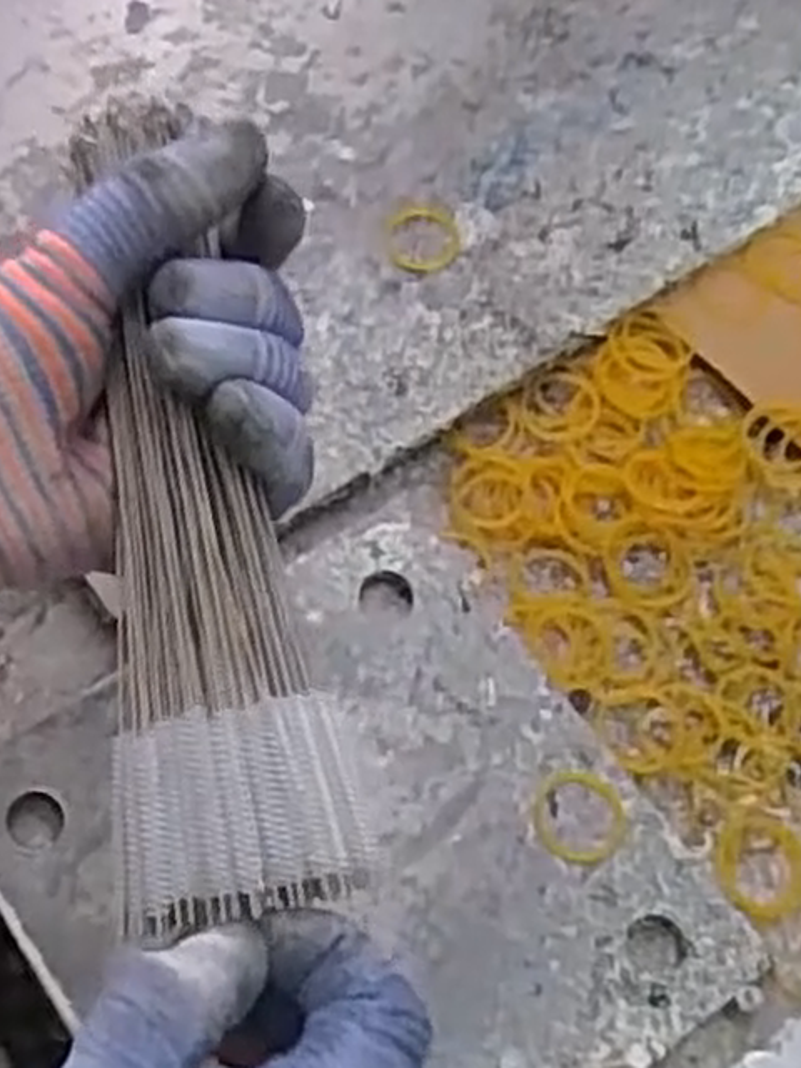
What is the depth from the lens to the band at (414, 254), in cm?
51.7
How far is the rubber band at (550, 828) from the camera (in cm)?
43.0
